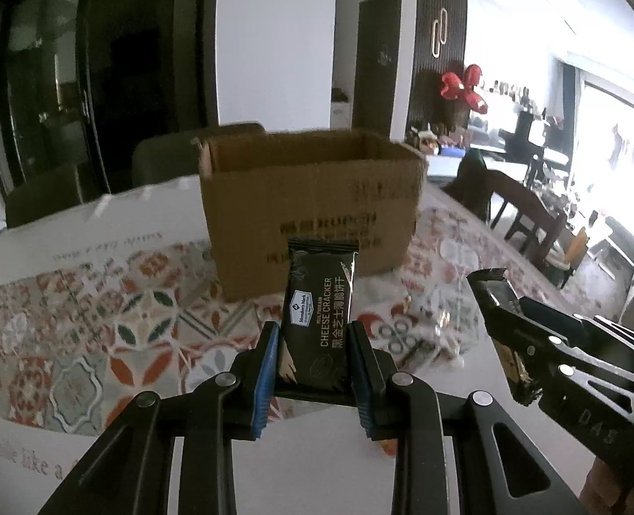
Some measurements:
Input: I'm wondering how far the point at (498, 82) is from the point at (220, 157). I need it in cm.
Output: about 346.4 centimetres
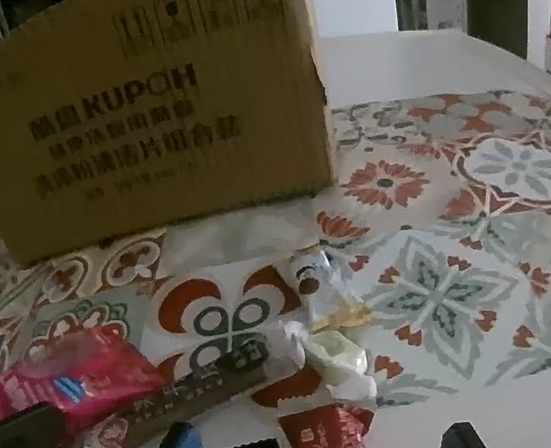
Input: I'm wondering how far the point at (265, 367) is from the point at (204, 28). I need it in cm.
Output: about 15.9 centimetres
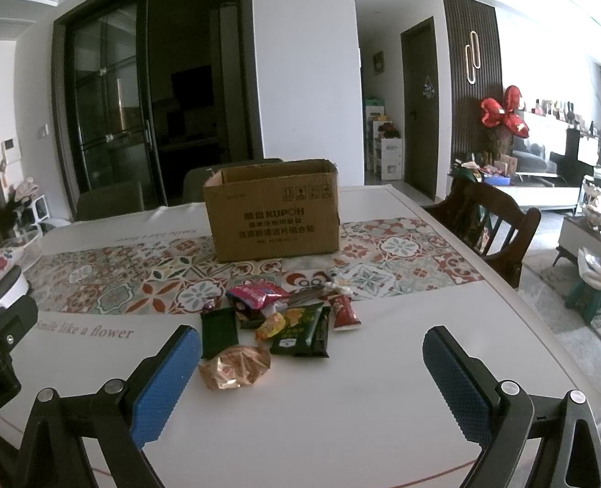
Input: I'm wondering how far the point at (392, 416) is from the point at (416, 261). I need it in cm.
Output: about 30.7 centimetres
